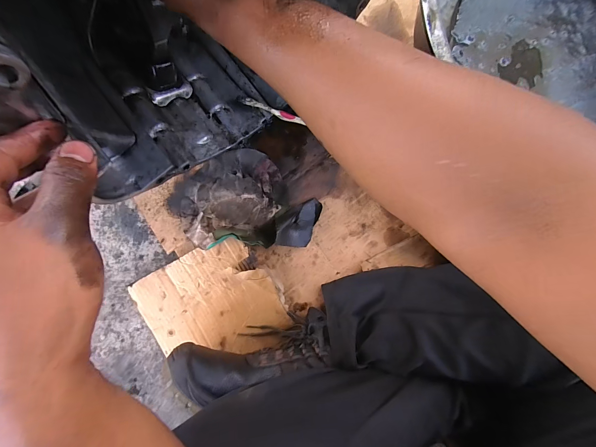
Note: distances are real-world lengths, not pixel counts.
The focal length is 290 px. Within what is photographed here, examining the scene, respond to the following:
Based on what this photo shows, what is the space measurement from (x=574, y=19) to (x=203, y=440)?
0.793 metres

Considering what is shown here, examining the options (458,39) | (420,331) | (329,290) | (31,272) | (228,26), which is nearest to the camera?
(31,272)

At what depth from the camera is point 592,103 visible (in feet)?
1.536

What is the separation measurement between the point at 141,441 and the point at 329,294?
11.98 inches

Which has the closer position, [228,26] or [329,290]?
[228,26]

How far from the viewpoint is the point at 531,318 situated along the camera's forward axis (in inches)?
5.40

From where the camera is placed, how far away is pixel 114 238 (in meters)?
0.464

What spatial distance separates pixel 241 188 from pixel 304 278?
174mm

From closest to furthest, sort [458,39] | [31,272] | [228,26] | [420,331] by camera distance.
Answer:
1. [31,272]
2. [228,26]
3. [420,331]
4. [458,39]

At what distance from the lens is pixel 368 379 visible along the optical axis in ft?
1.108

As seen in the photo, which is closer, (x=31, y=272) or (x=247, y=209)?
(x=31, y=272)

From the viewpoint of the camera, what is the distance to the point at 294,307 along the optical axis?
1.484 ft

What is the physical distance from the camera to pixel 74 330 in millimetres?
133

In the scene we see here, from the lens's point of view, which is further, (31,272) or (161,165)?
(161,165)

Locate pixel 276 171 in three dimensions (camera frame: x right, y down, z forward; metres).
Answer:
(-0.033, -0.082, 0.451)

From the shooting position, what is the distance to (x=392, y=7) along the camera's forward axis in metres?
0.481

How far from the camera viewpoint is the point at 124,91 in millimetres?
376

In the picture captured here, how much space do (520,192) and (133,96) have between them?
0.434 m

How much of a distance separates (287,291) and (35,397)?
13.76 inches

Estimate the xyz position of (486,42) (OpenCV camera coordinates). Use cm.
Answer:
(31.2, -29.9, 47.3)

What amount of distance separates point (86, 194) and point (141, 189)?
219mm

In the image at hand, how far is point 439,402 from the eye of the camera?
1.124 ft

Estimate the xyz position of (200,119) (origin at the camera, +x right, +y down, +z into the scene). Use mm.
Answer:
(-148, -157, 434)
